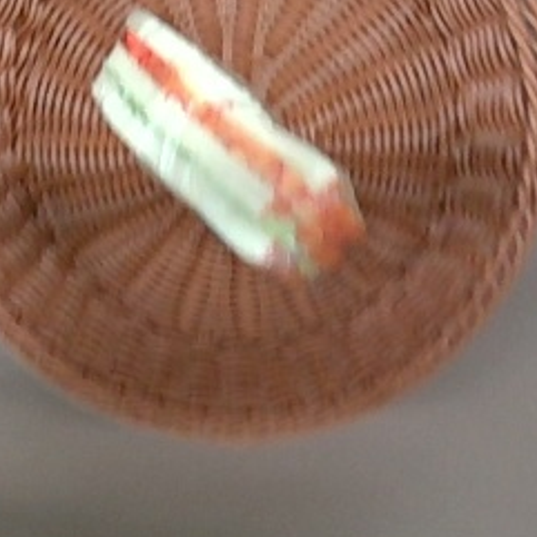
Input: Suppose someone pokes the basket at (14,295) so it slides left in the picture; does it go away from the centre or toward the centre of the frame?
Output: Away from the centre
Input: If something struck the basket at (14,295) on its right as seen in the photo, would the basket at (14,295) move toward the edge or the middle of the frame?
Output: The edge
